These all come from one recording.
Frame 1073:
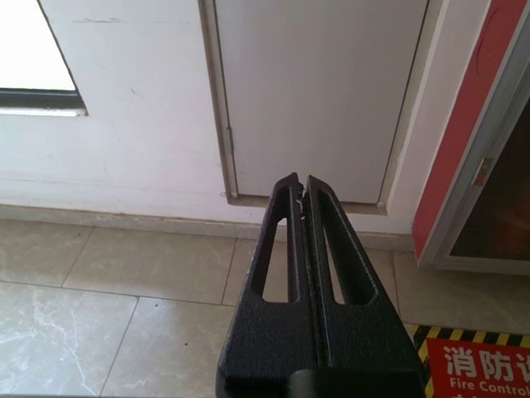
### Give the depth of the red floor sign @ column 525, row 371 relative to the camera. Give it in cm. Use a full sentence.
As far as I can tell, the red floor sign @ column 525, row 371 is 112.3 cm from the camera.

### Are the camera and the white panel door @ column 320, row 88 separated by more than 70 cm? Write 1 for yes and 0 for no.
1

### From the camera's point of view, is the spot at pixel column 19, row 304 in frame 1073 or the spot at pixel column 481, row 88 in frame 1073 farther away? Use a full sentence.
Of the two, the spot at pixel column 481, row 88 in frame 1073 and the spot at pixel column 19, row 304 in frame 1073, the farther is the spot at pixel column 19, row 304 in frame 1073.

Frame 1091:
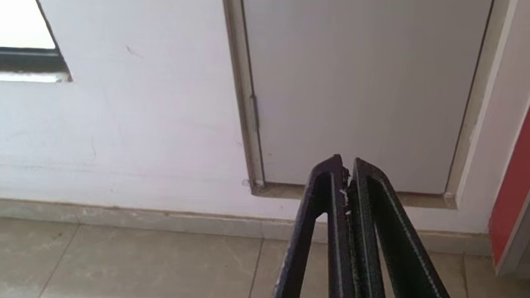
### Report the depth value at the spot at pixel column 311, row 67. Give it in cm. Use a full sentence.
The z-distance from the camera to the spot at pixel column 311, row 67 is 113.3 cm.

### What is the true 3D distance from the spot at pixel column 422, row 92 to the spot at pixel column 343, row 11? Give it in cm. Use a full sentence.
The 3D distance between the spot at pixel column 422, row 92 and the spot at pixel column 343, row 11 comes to 26.7 cm.

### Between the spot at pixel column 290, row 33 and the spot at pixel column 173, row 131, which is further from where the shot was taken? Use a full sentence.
Looking at the spot at pixel column 173, row 131 and the spot at pixel column 290, row 33, the one further back is the spot at pixel column 173, row 131.

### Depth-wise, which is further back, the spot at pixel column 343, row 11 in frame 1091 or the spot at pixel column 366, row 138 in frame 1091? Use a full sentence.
Ranking the spot at pixel column 343, row 11 in frame 1091 and the spot at pixel column 366, row 138 in frame 1091 by depth, the farther comes out as the spot at pixel column 366, row 138 in frame 1091.

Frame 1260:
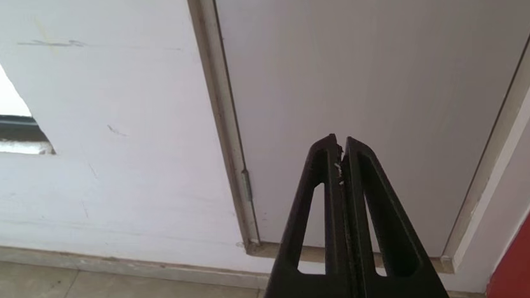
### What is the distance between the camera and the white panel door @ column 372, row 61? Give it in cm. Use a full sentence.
Along the camera's viewing axis, the white panel door @ column 372, row 61 is 70.5 cm out.

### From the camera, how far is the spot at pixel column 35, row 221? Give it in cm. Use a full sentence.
The camera is separated from the spot at pixel column 35, row 221 by 124.6 cm.

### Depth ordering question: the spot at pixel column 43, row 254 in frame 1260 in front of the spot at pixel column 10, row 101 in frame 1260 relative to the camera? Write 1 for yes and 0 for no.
0

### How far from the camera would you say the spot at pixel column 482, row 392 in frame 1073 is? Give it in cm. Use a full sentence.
From where the picture was taken, the spot at pixel column 482, row 392 in frame 1073 is about 108.8 cm away.

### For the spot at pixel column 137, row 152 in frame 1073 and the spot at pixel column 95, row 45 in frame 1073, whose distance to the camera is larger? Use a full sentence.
Between the spot at pixel column 95, row 45 in frame 1073 and the spot at pixel column 137, row 152 in frame 1073, the one that lies farther from the camera is the spot at pixel column 137, row 152 in frame 1073.

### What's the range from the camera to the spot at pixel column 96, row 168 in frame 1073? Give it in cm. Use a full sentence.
From the lens, the spot at pixel column 96, row 168 in frame 1073 is about 135.6 cm away.

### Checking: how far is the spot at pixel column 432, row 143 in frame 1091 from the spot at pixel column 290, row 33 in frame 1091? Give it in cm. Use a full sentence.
The real-world distance between the spot at pixel column 432, row 143 in frame 1091 and the spot at pixel column 290, row 33 in frame 1091 is approximately 44.9 cm.

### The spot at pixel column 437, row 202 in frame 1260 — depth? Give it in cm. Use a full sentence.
As far as I can tell, the spot at pixel column 437, row 202 in frame 1260 is 92.0 cm from the camera.

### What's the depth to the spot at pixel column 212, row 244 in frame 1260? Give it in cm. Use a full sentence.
The spot at pixel column 212, row 244 in frame 1260 sits 116.5 cm from the camera.

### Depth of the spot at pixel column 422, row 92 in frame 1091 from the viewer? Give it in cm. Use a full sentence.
Relative to the camera, the spot at pixel column 422, row 92 in frame 1091 sits at a depth of 112.2 cm.

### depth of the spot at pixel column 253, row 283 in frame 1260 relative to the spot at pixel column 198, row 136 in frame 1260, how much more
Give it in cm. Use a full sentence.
The difference in camera distance, the spot at pixel column 253, row 283 in frame 1260 minus the spot at pixel column 198, row 136 in frame 1260, is 38.1 cm.

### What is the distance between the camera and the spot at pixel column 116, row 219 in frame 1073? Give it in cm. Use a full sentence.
Seen from the camera, the spot at pixel column 116, row 219 in frame 1073 lies at a depth of 153.2 cm.

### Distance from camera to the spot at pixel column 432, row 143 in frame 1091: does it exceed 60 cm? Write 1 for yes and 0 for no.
1

